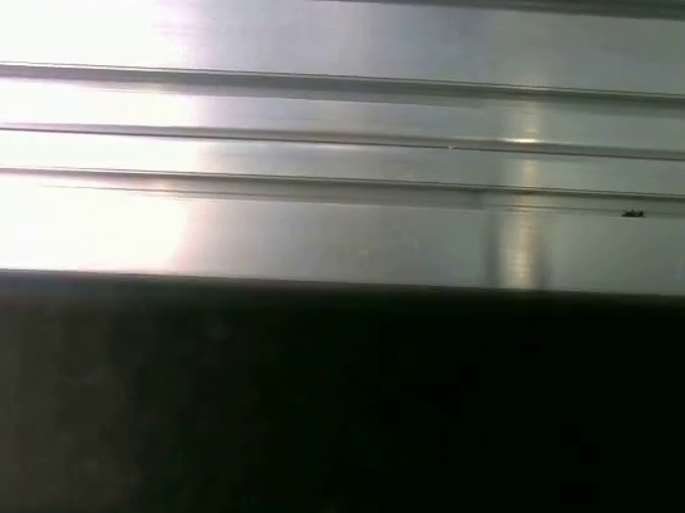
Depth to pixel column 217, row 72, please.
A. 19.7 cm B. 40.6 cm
A

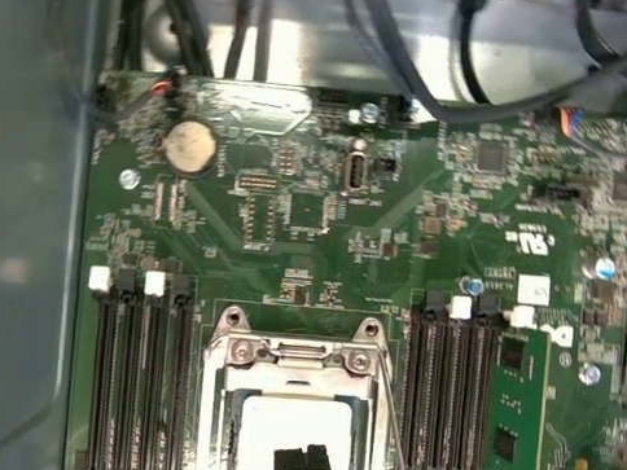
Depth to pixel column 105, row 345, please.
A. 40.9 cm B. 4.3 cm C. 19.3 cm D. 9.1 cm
C

